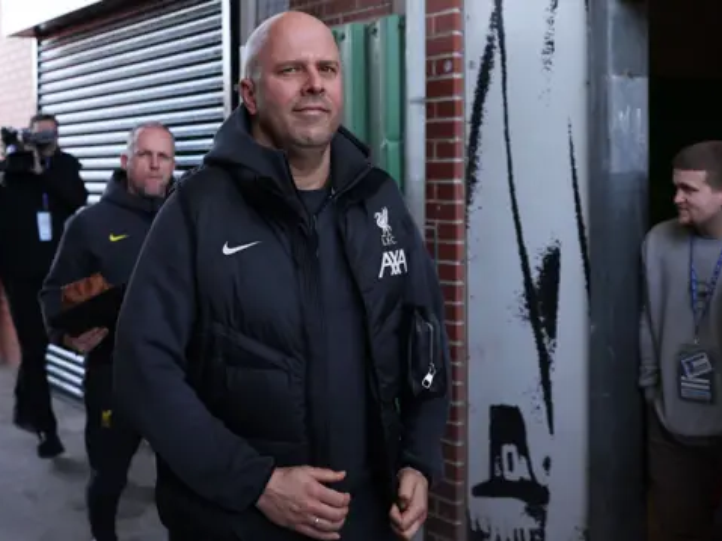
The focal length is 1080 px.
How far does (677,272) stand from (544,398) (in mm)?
864

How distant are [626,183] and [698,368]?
0.84 m

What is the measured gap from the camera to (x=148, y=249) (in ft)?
8.56

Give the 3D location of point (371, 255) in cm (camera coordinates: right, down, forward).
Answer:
(3, -4, 269)

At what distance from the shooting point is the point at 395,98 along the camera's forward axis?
5.10 metres

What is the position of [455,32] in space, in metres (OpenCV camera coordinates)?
(0.43, -1.09, 4.95)

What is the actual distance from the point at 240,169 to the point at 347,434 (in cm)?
70

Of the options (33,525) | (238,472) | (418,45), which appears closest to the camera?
(238,472)

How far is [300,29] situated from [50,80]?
8708 millimetres

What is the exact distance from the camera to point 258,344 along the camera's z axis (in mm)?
2551

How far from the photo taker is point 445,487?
518cm

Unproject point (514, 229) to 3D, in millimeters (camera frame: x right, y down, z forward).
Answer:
(686, -182, 4844)

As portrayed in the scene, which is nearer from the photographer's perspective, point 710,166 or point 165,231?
point 165,231

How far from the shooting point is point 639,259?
4.55 m

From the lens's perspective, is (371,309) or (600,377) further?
(600,377)

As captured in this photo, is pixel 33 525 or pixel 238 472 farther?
pixel 33 525

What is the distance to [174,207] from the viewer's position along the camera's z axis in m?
2.63

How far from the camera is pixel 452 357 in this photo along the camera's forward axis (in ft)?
16.6

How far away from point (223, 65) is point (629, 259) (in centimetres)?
357

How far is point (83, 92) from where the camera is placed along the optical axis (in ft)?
32.3

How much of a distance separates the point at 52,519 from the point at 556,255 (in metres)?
3.34

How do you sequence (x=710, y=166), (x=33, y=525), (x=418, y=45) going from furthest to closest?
1. (x=33, y=525)
2. (x=418, y=45)
3. (x=710, y=166)

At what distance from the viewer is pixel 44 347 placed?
7707 mm
